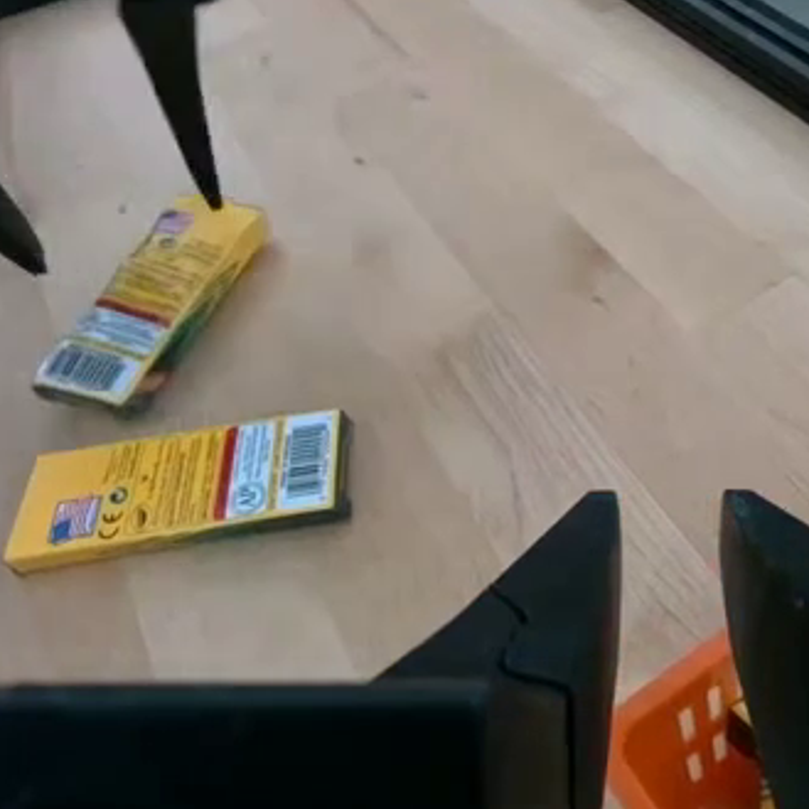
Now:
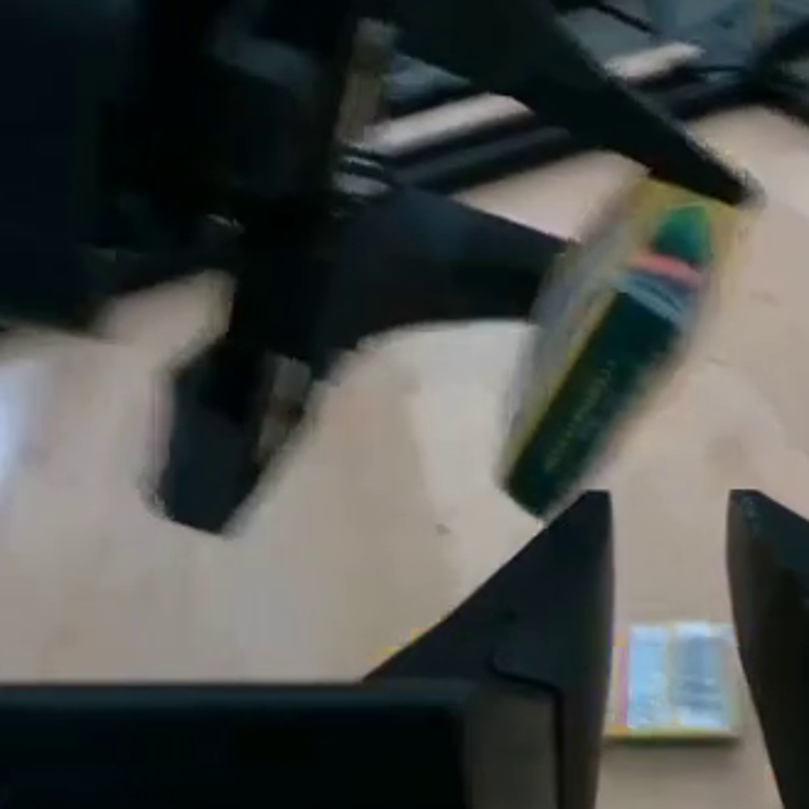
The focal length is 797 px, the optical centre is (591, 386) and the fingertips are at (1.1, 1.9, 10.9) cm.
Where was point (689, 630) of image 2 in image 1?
[298, 422]
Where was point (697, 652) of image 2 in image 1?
[303, 440]
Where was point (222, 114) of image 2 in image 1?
out of view
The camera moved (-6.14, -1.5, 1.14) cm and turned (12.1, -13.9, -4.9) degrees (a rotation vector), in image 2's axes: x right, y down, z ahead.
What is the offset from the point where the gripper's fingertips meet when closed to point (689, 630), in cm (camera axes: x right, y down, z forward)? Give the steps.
Same point in image 1: (298, 422)
Lens distortion: small
With the camera's turn undone = (298, 422) rotated by (-12.1, 13.9, 4.9) degrees = (489, 572)
Shift in x = 489 - 689 = -200 px
Pixels from centre = 489 - 591 = -102 px
Depth = (focal length * move right - pixels from centre * move ahead) / shift = (797 * (-6.14) - (-102) * 1.14) / (-200) = (-4893.58 - (-116.28)) / (-200) = -4777.3 / (-200) = 23.9 cm
Right of the camera = (x - centre x) * depth / focal length = (689 - 591) * 23.9 / 797 = 2.9 cm
Down from the camera = (y - centre y) * depth / focal length = (630 - 386) * 23.9 / 797 = 7.3 cm
Offset = (right, down, depth) - fingertips = (2.9, 7.3, 23.9) - (1.1, 1.9, 10.9) = (1.8, 5.4, 13.0) cm
Between the fingers? no
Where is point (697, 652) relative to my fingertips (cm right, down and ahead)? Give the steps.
Same point in image 1: (303, 440)
Lens distortion: small
With the camera's turn undone = (303, 440) rotated by (-12.1, 13.9, 4.9) degrees = (492, 590)
Shift in x = 492 - 697 = -205 px
Pixels from centre = 492 - 591 = -99 px
Depth = (focal length * move right - pixels from centre * move ahead) / shift = (797 * (-6.14) - (-99) * 1.14) / (-205) = (-4893.58 - (-112.86)) / (-205) = -4780.72 / (-205) = 23.3 cm
Right of the camera = (x - centre x) * depth / focal length = (697 - 591) * 23.3 / 797 = 3.1 cm
Down from the camera = (y - centre y) * depth / focal length = (652 - 386) * 23.3 / 797 = 7.8 cm
Offset = (right, down, depth) - fingertips = (3.1, 7.8, 23.3) - (1.1, 1.9, 10.9) = (2.0, 5.9, 12.4) cm
Between the fingers? no
